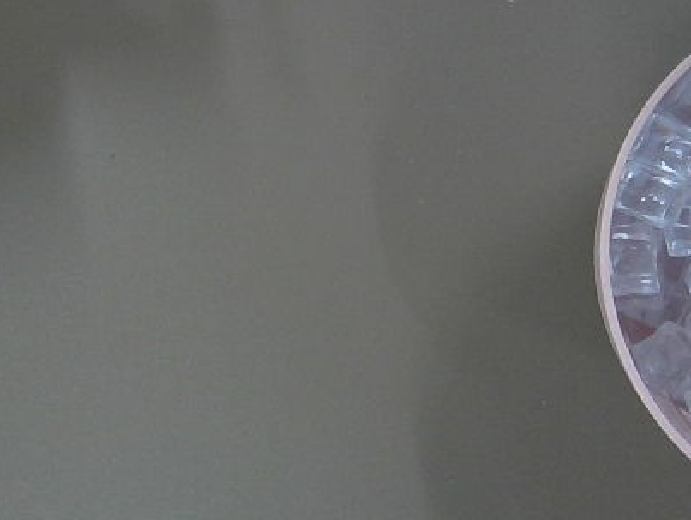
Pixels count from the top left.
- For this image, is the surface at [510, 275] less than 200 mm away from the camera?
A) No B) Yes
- A
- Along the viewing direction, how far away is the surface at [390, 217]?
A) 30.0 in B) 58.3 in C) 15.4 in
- C
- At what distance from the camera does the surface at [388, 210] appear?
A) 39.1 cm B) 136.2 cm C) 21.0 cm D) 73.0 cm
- A
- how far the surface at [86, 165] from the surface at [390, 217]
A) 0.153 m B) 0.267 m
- A
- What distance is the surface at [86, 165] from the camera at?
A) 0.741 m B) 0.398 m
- B
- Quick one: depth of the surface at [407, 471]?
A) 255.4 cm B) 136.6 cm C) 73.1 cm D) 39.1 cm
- D
